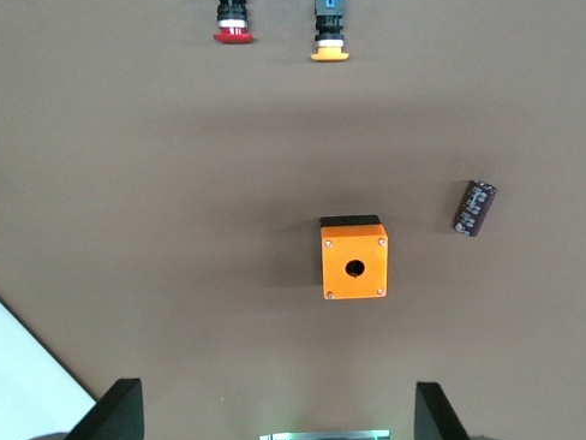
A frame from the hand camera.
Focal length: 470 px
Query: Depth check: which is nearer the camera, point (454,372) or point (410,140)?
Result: Point (410,140)
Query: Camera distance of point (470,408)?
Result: Approximately 68.0 cm
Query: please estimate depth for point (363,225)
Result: Approximately 53.8 cm
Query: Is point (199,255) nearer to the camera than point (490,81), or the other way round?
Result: Point (490,81)
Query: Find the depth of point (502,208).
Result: Approximately 55.6 cm
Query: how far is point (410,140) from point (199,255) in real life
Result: Approximately 29.0 cm
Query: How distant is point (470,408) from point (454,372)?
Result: Approximately 7.7 cm
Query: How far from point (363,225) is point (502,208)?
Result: Approximately 17.6 cm
